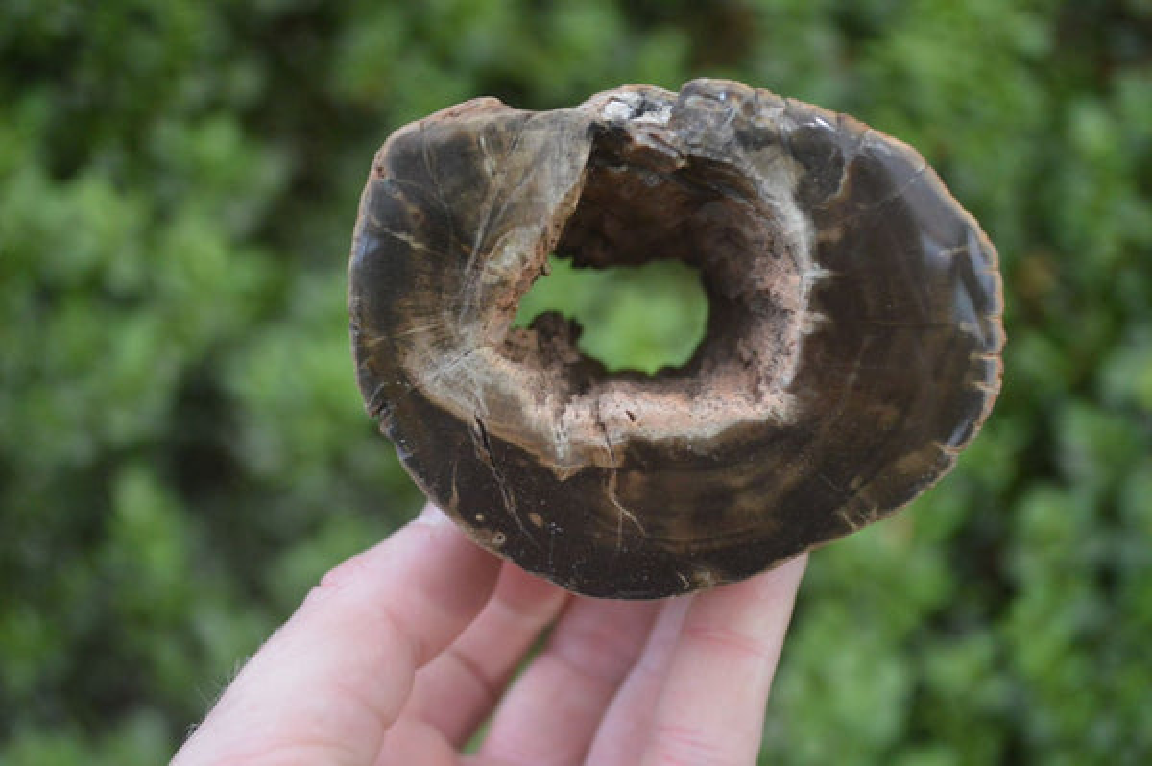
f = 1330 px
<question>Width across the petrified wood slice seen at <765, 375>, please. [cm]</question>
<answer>10.3 centimetres, roughly.</answer>
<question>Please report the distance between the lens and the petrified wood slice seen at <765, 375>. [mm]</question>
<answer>The petrified wood slice seen at <765, 375> sits about 216 millimetres away.</answer>
